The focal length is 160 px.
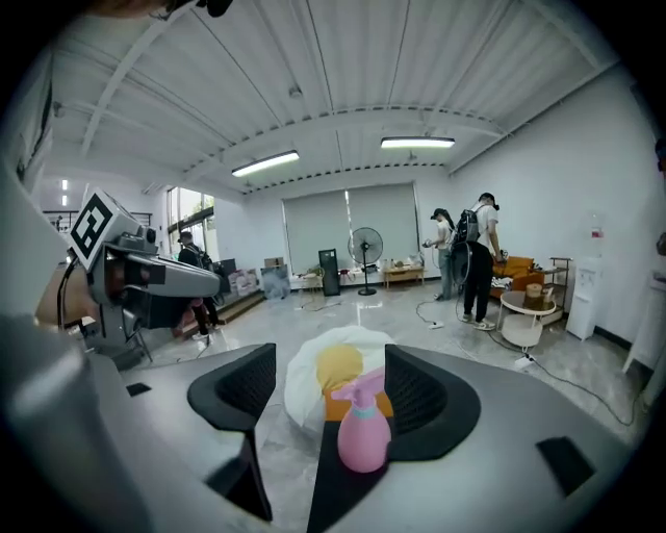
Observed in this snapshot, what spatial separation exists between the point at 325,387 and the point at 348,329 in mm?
547

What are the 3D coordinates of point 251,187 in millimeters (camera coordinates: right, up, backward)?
(-2105, 2035, -3555)

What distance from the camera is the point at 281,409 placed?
873mm

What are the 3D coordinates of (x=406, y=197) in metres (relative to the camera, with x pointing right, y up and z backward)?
(1.838, 1.728, -3.524)

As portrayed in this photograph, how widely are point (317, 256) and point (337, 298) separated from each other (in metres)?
1.336

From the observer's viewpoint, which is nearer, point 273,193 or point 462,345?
point 462,345

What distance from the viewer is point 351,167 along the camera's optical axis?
321.1 cm

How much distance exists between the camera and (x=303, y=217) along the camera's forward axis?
3.911 m

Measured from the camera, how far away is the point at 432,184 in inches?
127.20

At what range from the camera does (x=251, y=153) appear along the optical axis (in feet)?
6.412

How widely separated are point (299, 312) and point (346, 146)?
10.108ft

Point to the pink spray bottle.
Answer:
[363, 438]

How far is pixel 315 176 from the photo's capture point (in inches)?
140.38

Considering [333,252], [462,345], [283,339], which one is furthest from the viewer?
[333,252]

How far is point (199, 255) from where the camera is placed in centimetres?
186.7

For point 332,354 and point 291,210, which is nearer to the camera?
point 332,354

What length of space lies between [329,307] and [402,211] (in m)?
2.884

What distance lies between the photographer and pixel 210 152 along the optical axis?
1.792m
